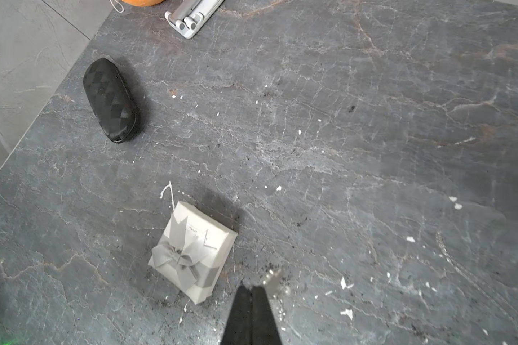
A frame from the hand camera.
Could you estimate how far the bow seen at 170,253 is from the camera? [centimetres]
25.7 centimetres
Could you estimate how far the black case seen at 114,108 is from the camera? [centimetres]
34.9 centimetres
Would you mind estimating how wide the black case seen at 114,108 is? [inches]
2.3 inches
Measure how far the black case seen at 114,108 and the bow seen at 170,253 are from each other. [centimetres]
21.7 centimetres
